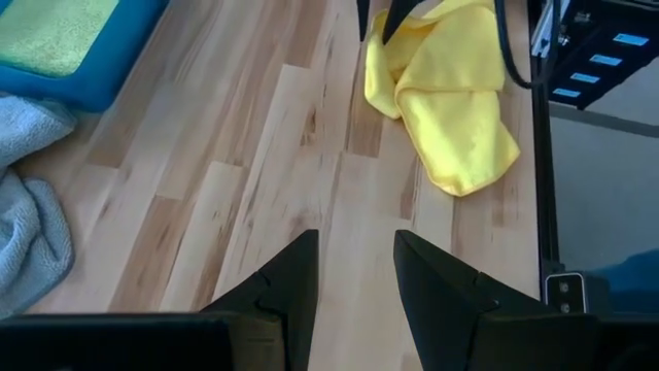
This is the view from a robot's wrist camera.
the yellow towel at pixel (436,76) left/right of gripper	right
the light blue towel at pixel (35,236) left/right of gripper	left
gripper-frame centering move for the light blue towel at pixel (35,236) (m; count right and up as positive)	(-0.28, -0.09)
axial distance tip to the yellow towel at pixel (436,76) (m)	0.31
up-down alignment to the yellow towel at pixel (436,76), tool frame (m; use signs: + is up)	0.05
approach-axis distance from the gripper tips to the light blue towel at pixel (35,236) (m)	0.17
